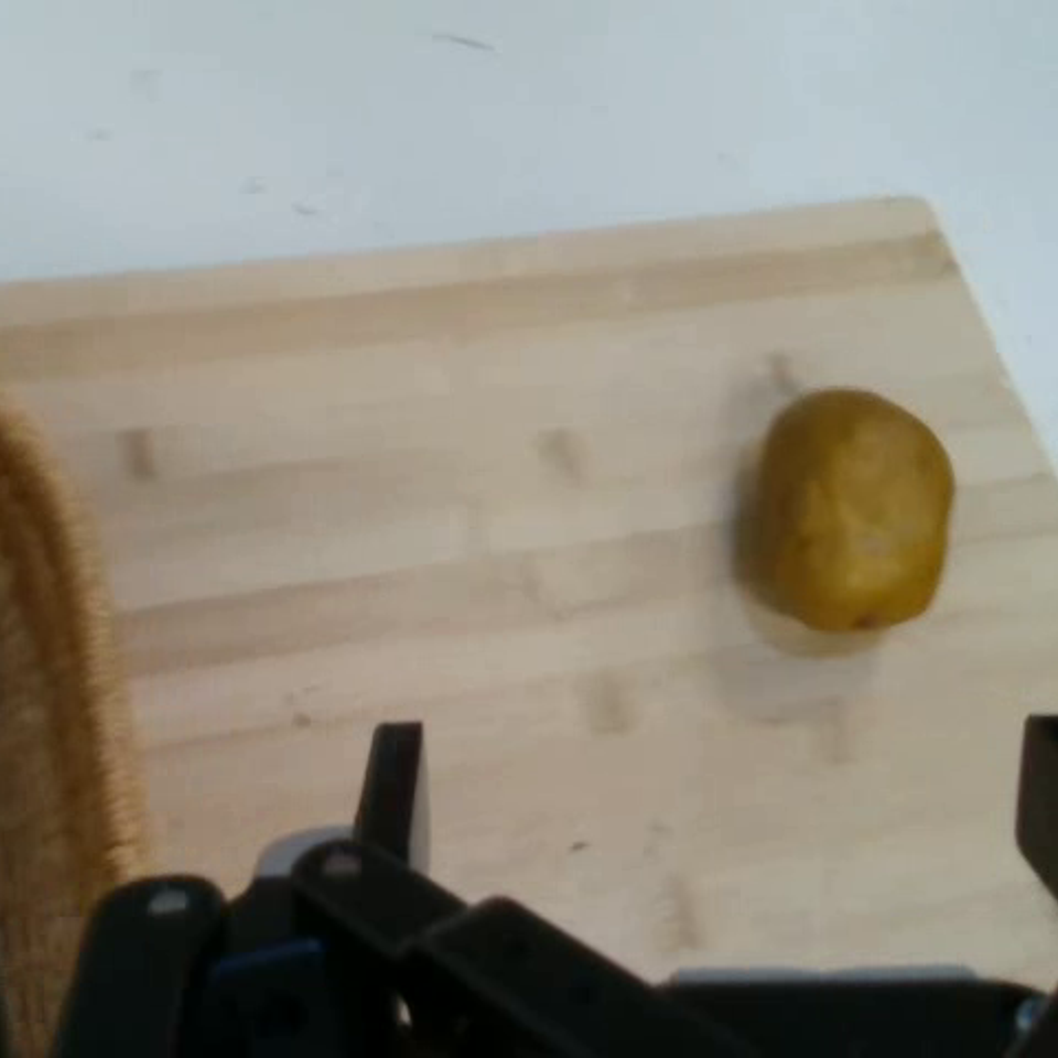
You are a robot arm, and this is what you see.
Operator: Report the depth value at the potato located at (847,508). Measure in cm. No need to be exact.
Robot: 44 centimeters
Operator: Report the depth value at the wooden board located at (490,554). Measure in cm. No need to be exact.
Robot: 48 centimeters
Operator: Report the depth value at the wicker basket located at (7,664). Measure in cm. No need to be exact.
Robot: 41 centimeters
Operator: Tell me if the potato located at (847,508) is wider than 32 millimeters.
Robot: yes
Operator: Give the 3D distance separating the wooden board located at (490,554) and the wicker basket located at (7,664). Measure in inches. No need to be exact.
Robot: 7 inches
